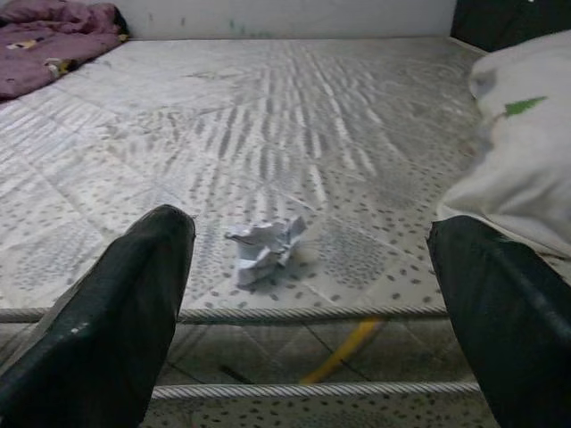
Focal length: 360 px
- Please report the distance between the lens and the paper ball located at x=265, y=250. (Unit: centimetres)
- Approximately 32.5 centimetres.
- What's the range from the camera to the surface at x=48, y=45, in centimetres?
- It's 115.7 centimetres away.
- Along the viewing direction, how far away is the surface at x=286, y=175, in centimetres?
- The depth is 50.7 centimetres.
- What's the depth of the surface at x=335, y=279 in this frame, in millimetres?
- Somewhere near 344 millimetres.
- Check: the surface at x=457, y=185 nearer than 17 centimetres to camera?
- no
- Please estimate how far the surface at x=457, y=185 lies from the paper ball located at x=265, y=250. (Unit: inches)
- 9.9 inches or so.
